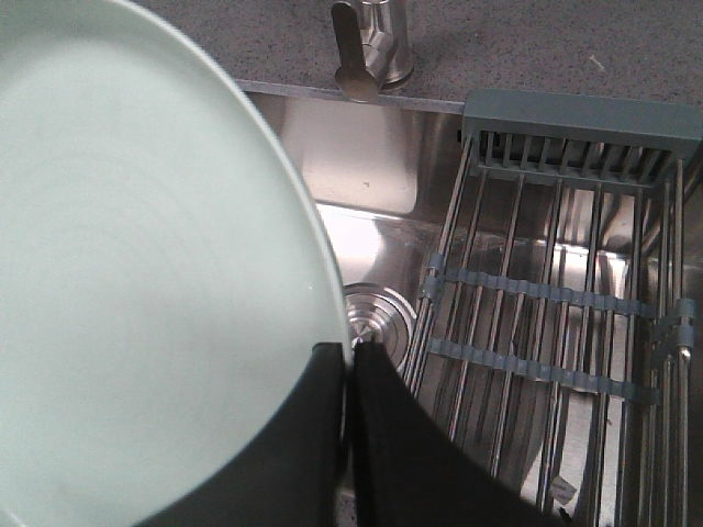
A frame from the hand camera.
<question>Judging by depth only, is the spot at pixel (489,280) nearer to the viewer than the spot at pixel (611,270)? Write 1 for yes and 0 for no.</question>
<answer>1</answer>
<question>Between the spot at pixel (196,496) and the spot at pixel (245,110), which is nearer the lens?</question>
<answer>The spot at pixel (196,496).</answer>
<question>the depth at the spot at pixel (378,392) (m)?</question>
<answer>0.092 m.</answer>
